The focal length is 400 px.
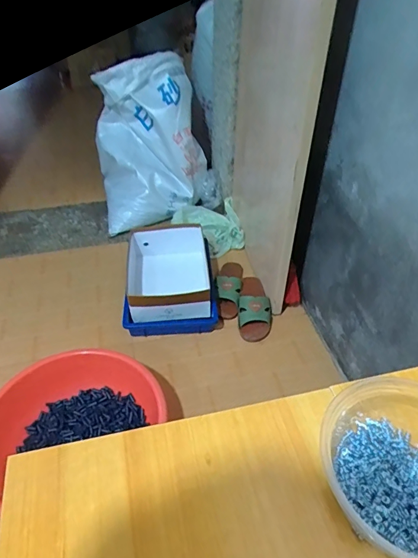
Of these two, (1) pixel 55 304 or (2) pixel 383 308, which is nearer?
(2) pixel 383 308

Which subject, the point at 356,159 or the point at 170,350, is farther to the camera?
the point at 170,350

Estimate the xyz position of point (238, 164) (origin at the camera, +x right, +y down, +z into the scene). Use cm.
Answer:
(9.5, -37.0, 130.4)

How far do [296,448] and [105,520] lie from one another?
165 millimetres

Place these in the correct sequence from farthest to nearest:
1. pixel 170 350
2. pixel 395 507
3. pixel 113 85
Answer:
pixel 113 85 → pixel 170 350 → pixel 395 507

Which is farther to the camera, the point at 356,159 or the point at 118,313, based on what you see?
the point at 118,313

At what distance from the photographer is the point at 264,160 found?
1062 millimetres

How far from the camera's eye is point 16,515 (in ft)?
1.002

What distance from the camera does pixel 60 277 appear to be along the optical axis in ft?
3.716

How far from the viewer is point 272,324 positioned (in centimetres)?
108.5

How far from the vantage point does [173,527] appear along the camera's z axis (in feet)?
0.996

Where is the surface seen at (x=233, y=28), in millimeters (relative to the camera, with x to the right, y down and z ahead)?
(65, -659, 1060)

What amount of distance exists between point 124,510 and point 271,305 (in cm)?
81.0

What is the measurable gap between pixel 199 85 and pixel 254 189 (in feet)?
1.496

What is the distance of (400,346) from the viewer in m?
0.742

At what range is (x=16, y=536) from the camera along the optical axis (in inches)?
11.55

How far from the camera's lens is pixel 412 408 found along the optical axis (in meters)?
0.380

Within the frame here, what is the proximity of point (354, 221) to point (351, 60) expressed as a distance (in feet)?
0.994

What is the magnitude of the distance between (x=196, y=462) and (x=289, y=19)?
0.812m

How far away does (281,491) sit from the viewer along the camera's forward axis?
0.326 metres

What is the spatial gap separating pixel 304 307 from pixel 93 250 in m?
0.657

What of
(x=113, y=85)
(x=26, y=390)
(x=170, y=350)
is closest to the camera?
(x=26, y=390)

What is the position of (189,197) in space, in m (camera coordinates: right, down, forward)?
(-0.067, -0.275, 1.363)
